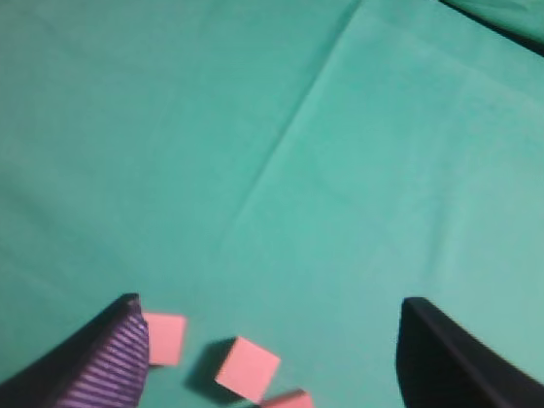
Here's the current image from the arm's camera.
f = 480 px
[request] Tell me the distance from the viewpoint to point (228, 38). Round it.
[reply] 39 cm
[request] Which of these is closer to the viewer: point (317, 30) or point (283, 292)?
[reply] point (283, 292)
[request] How far does point (317, 30) sit from point (513, 241)? Round it.
[reply] 23 cm
[request] How far is point (72, 281) from point (133, 192)? Round it.
[reply] 7 cm
[request] Camera-to-point (513, 241) range? Round it.
[reply] 37 cm
[request] Estimate how far from the lens point (133, 192) is. Round it.
[reply] 35 cm
